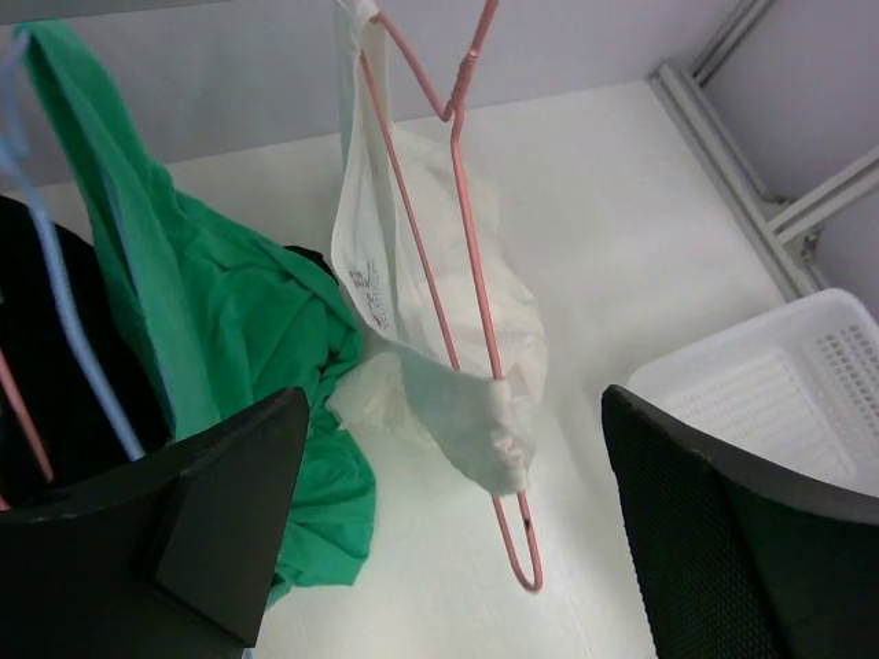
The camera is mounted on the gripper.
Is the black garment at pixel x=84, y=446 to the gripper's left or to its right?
The black garment at pixel x=84, y=446? left.
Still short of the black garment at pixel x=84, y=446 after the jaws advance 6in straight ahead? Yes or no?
no
